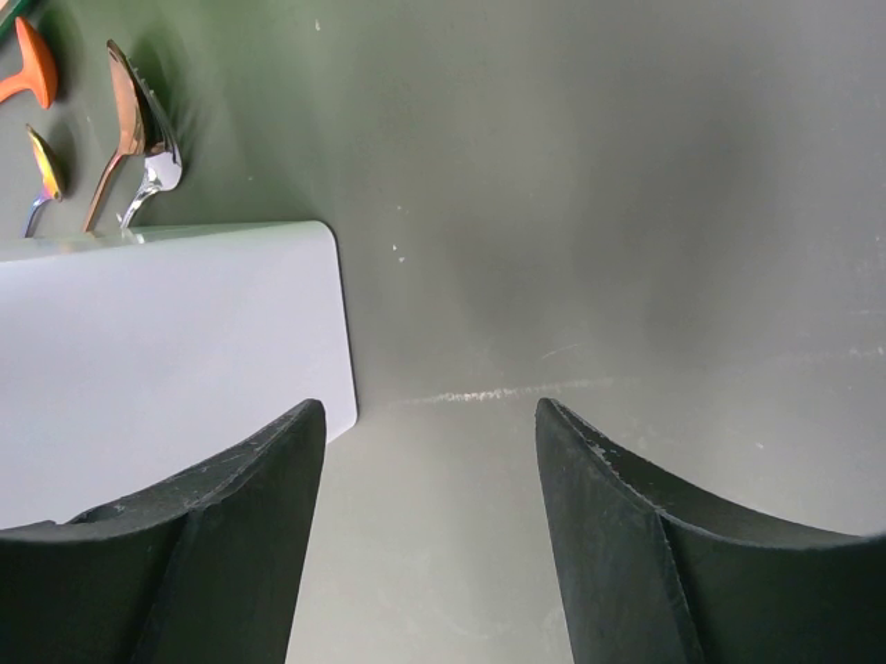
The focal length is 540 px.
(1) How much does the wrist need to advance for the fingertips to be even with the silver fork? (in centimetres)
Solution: Approx. 13.9 cm.
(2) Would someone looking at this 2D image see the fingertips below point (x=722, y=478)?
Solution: No.
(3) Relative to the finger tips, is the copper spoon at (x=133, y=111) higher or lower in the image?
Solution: Higher.
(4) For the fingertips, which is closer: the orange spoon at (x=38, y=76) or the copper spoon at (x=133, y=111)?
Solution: The copper spoon.
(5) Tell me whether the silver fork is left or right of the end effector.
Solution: Left.
